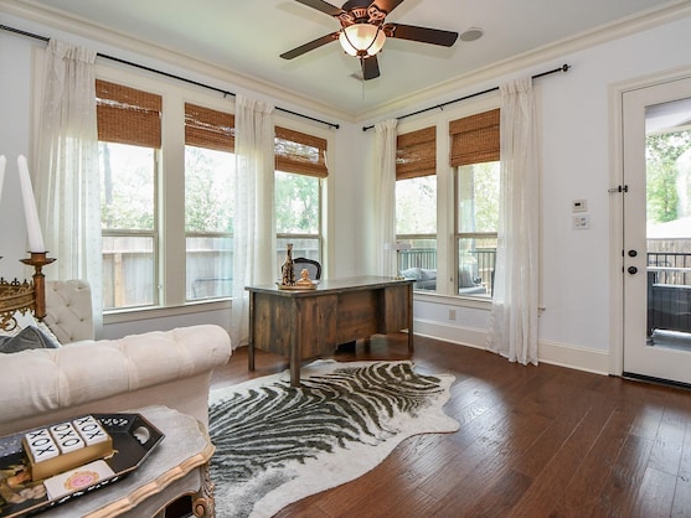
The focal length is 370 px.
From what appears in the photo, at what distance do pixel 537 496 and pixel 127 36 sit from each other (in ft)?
14.8

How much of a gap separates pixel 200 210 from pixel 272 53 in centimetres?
175

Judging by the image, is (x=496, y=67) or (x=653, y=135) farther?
(x=496, y=67)

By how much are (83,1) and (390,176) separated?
138 inches

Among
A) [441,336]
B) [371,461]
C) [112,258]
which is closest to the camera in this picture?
[371,461]

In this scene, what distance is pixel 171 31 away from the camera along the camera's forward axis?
3271 mm

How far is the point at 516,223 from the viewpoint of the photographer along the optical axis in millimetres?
3759

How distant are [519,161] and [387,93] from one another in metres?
1.88

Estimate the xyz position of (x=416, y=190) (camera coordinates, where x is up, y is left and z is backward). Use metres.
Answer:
(0.91, -0.93, -4.91)

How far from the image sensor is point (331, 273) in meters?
5.24

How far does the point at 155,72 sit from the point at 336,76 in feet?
6.11

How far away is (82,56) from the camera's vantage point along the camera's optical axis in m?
3.05

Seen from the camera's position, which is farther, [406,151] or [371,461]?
[406,151]

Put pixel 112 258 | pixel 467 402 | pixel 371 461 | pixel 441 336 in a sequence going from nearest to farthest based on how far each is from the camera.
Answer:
pixel 371 461 < pixel 467 402 < pixel 112 258 < pixel 441 336

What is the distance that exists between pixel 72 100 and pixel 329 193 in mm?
3000

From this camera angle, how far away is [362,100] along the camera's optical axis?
16.1ft

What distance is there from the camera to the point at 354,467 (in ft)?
6.29

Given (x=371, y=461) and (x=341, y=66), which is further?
(x=341, y=66)

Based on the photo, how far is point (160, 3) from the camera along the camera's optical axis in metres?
2.87

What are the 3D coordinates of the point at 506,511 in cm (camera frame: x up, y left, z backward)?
(-110, -70, -163)

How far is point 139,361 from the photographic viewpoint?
1159mm

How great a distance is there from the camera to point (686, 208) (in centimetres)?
304

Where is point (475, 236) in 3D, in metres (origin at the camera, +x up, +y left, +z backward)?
(0.27, -1.50, -4.33)
